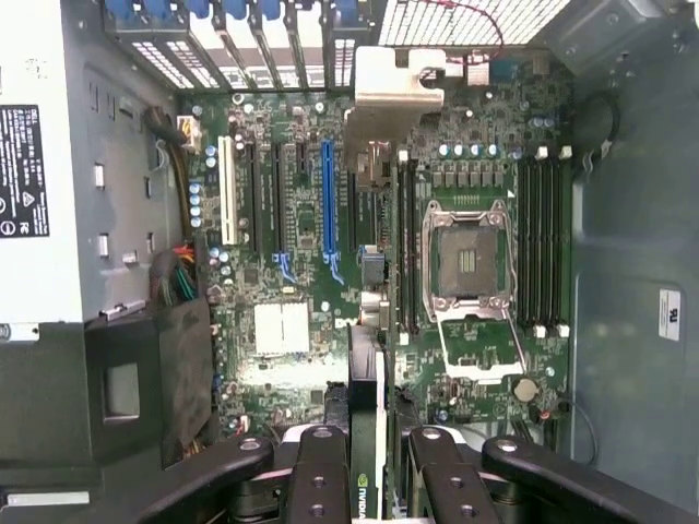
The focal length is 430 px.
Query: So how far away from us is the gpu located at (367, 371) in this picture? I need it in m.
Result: Approx. 0.135 m.
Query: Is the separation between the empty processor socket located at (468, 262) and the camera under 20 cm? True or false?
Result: False.
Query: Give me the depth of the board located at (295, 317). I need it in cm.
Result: Approx. 35.9 cm.
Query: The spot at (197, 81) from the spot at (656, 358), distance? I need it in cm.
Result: Approx. 37.2 cm.
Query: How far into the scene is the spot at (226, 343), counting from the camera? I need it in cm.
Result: Approx. 36.5 cm.
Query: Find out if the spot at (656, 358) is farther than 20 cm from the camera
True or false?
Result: True.
